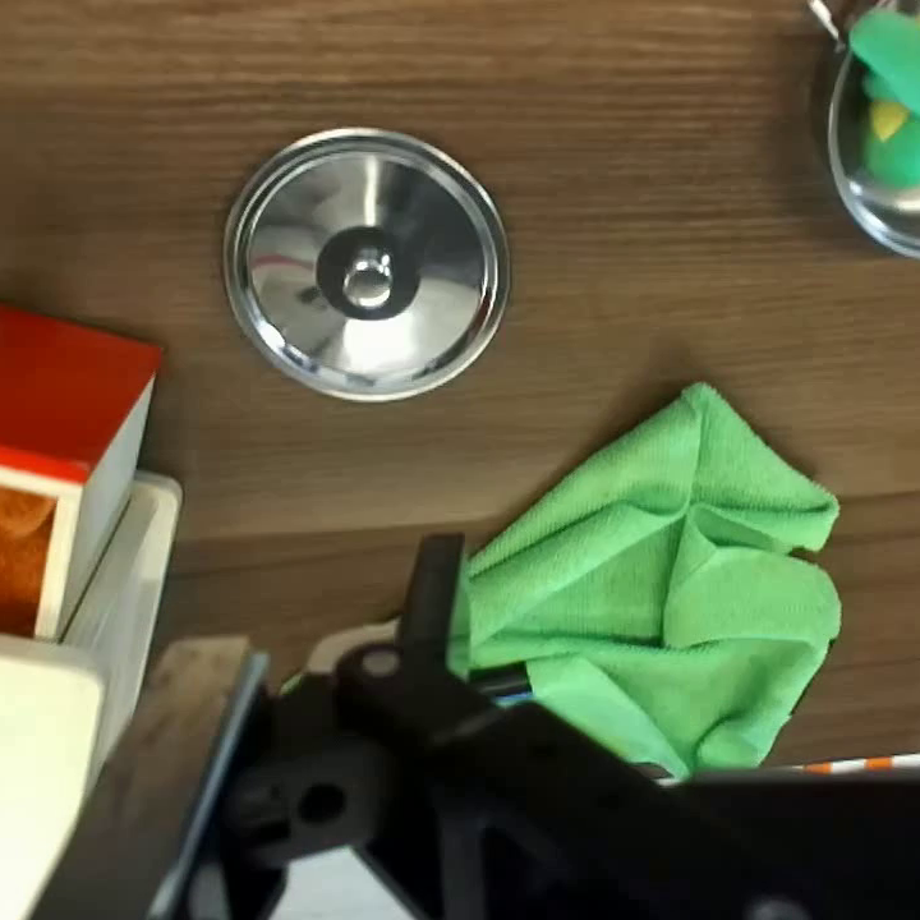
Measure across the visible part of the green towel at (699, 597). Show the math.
Physical size ~ 14.2 cm
Edges: (539, 502), (817, 667)
Size in the image = sqrt((817 - 539)**2 + (667 - 502)**2) = 323 px
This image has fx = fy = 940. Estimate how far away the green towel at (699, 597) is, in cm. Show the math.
Depth = focal length * physical size / size in the image = 940 * 14.2 / 323 = 41.3 cm
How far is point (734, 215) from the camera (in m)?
0.329
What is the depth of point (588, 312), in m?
0.343
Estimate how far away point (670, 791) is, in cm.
8.7
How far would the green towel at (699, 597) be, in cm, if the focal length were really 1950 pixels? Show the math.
Depth = focal length * physical size / size in the image = 1950 * 14.2 / 323 = 85.7 cm
